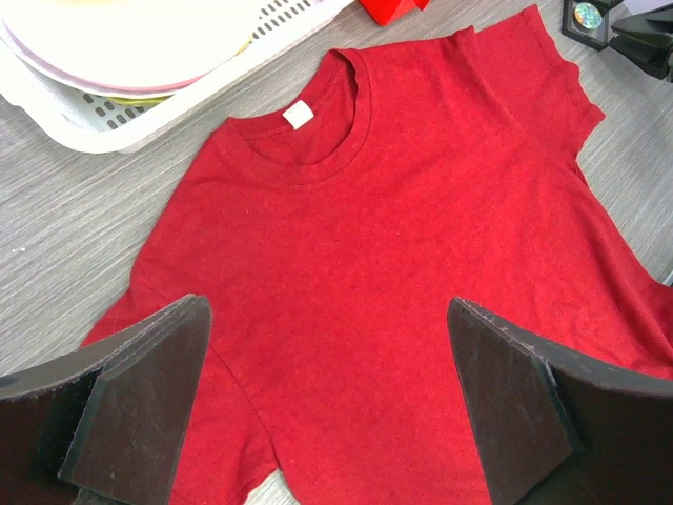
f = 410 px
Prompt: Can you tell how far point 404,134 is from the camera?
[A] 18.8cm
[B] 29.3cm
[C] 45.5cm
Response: [C]

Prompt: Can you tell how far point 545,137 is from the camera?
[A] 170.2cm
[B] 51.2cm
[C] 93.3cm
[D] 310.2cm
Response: [B]

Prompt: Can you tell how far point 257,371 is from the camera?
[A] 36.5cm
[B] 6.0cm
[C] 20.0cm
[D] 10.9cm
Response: [A]

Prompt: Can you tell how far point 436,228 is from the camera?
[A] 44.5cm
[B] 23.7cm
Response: [A]

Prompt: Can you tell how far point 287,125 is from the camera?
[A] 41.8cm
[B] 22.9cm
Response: [A]

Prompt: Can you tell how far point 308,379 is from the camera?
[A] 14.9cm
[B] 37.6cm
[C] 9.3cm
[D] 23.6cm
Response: [B]

